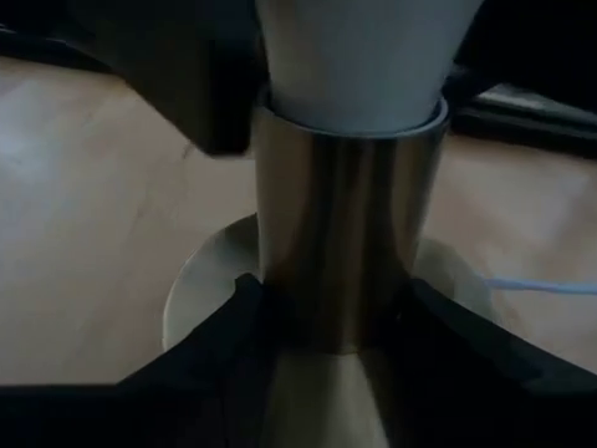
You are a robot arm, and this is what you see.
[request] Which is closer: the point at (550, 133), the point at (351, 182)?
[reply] the point at (351, 182)
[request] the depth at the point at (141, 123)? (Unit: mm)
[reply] 284mm
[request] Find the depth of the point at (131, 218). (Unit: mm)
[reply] 203mm
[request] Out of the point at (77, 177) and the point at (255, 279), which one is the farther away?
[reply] the point at (77, 177)
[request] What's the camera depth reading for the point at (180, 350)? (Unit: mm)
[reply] 68mm
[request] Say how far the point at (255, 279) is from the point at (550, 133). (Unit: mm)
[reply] 401mm
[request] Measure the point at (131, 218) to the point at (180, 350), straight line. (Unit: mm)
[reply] 152mm
